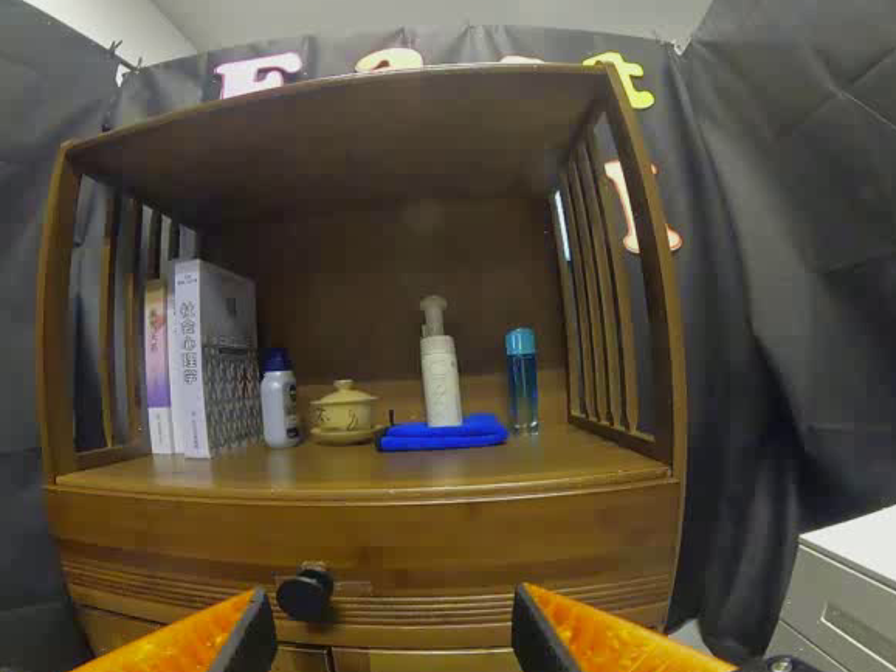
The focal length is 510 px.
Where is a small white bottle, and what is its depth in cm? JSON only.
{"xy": [436, 346], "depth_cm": 61.7}
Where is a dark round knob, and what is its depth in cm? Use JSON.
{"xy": [304, 590], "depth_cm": 31.1}
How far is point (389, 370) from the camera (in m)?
0.705
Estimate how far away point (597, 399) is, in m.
0.520
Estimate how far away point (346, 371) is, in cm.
71.3
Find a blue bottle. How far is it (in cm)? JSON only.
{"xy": [518, 334], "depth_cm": 58.8}
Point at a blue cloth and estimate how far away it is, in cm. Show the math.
Position in the image: (476, 432)
Edges: (378, 438), (505, 427)
Size in the image = √((505 - 378)² + (438 - 427)²) = 127 px
Physical size ≈ 13.6 cm
Distance from the camera = focal length × physical size / size in the image = 510 × 13.6 / 127 = 54.6 cm
